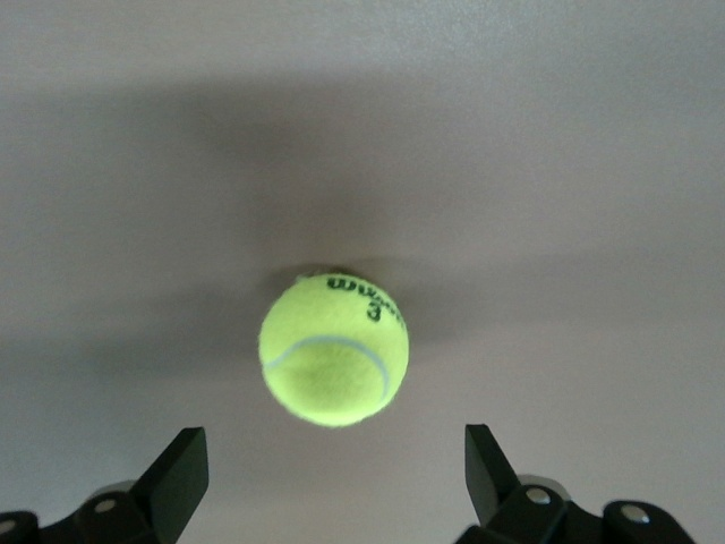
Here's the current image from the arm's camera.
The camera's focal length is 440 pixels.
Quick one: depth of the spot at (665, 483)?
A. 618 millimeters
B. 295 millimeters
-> B.
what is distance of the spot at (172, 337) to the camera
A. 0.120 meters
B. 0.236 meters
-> B.
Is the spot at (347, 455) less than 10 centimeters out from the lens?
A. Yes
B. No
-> B.
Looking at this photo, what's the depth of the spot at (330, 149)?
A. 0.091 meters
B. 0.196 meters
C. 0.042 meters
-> B.
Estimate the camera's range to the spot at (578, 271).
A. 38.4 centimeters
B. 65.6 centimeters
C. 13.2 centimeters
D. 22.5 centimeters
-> D.
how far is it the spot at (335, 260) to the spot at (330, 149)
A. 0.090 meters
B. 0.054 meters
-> B.
